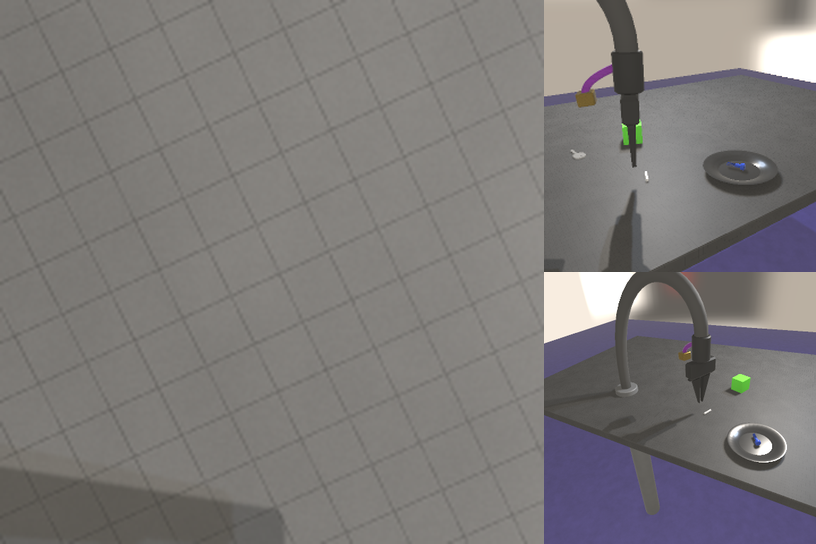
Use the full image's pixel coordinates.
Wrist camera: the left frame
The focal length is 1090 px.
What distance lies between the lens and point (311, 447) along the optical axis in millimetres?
173

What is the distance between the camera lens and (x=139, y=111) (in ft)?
0.555

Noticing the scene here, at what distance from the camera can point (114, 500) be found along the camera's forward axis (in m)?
0.180

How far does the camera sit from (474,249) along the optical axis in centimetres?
16.4
